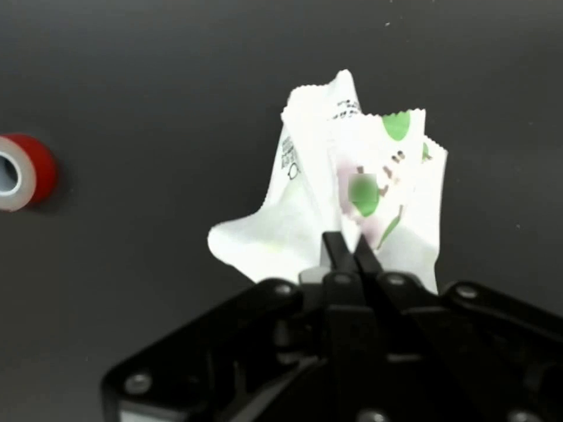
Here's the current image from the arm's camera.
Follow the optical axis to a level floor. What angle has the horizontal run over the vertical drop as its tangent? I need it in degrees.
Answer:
approximately 18 degrees
